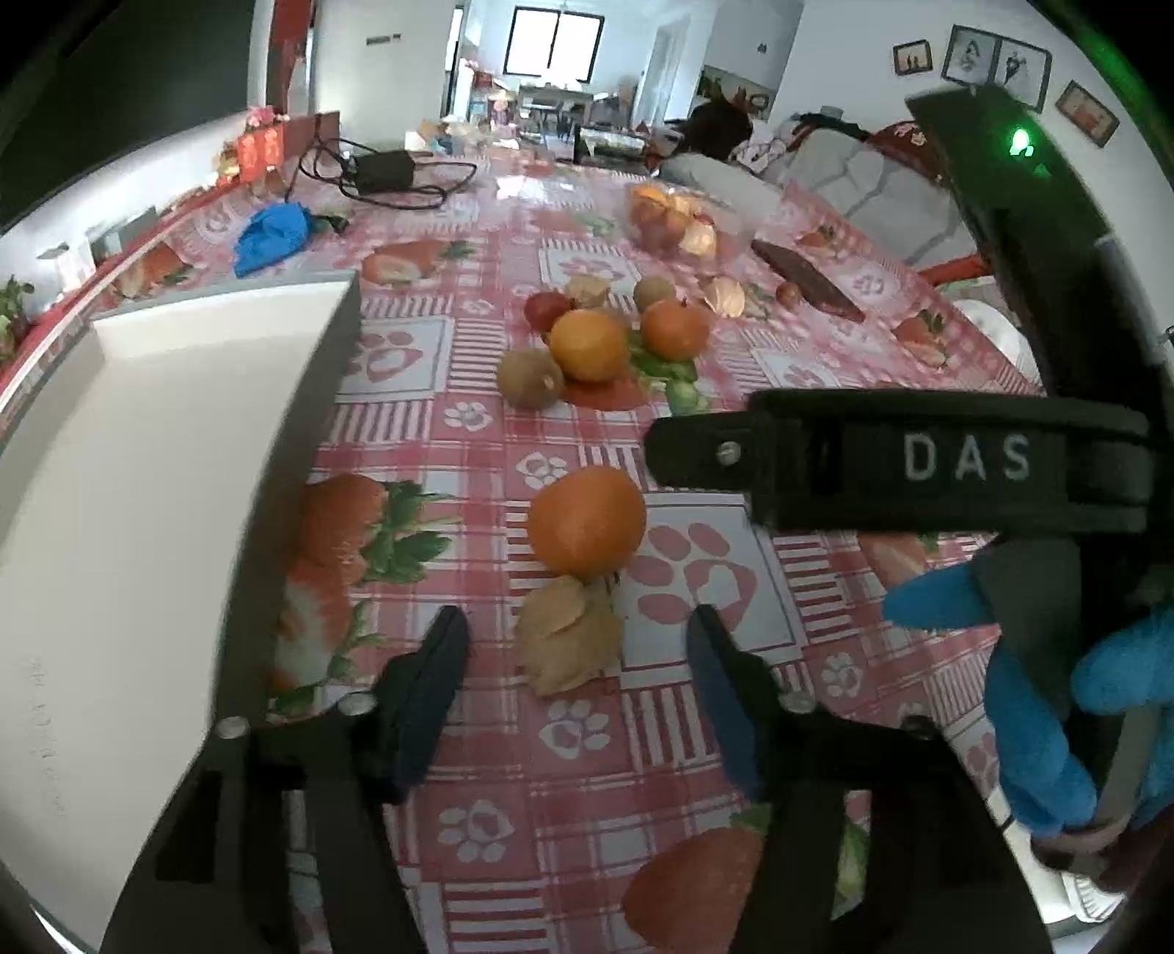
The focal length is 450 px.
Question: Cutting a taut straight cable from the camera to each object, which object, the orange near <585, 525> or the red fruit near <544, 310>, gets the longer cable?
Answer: The red fruit

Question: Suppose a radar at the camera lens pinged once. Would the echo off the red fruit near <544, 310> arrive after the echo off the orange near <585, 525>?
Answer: Yes

